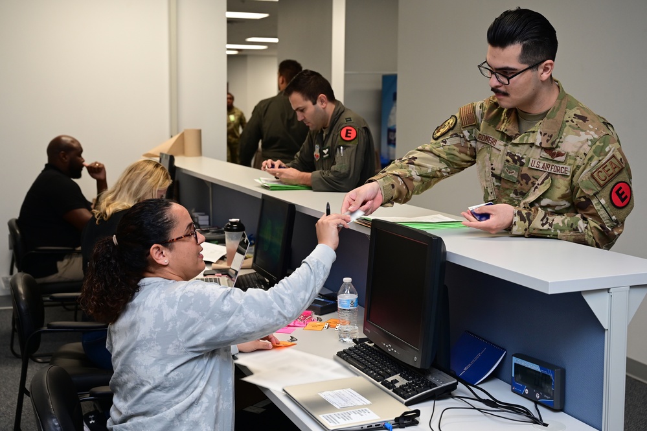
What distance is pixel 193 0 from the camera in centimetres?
503

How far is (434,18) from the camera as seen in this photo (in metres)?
4.66

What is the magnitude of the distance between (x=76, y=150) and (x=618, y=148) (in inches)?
142

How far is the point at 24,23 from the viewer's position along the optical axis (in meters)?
4.62

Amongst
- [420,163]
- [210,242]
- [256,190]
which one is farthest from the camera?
[210,242]

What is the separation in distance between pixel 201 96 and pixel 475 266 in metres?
4.11

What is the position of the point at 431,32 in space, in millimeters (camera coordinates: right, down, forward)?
(804, -1363, 4699)

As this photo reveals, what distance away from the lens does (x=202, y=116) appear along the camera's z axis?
5195 millimetres

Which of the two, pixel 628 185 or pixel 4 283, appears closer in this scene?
pixel 628 185

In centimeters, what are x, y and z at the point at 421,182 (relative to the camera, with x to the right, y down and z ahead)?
(33, -11, 210)

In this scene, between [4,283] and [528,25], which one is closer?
[528,25]

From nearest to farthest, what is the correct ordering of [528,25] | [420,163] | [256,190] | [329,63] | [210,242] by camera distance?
1. [528,25]
2. [420,163]
3. [256,190]
4. [210,242]
5. [329,63]

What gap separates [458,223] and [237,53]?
1299 cm

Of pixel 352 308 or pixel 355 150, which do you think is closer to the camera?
pixel 352 308

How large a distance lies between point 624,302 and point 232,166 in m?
3.08

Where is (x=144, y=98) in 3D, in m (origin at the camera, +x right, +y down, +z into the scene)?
(-1.44, -0.94, 5.07)

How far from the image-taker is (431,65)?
15.4 feet

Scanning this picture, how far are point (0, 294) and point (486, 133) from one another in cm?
408

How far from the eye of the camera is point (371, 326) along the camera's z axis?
1869 mm

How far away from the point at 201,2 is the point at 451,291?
12.9ft

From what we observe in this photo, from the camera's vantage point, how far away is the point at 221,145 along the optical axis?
532cm

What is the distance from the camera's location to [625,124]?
3256 millimetres
